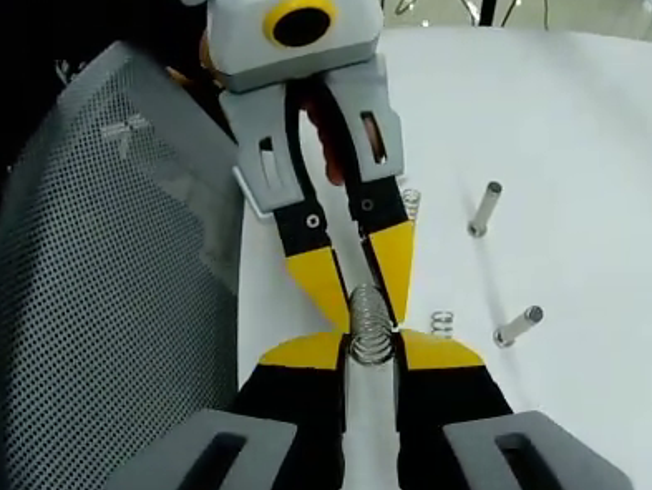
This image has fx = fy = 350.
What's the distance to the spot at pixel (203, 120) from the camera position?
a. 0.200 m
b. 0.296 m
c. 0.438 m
b
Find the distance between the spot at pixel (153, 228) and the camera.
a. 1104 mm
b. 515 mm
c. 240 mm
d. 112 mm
c
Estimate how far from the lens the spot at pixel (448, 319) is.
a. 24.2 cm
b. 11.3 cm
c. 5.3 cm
a
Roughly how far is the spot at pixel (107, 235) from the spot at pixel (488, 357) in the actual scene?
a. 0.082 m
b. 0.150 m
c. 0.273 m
c
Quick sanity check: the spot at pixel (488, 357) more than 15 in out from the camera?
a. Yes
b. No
b
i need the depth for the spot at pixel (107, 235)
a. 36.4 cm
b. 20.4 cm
b
